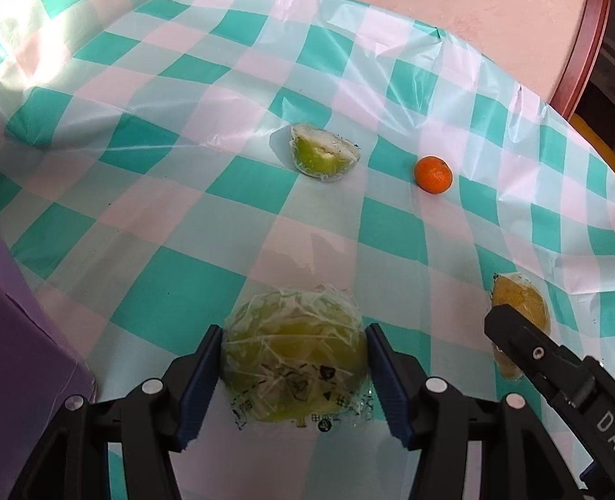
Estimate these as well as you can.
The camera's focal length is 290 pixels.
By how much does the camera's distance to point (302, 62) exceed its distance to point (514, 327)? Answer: roughly 18.0 centimeters
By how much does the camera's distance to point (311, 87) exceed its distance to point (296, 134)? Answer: roughly 6.9 centimeters
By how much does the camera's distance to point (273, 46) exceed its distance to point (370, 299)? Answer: roughly 11.2 centimeters
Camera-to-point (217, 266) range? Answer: roughly 15.5 centimeters
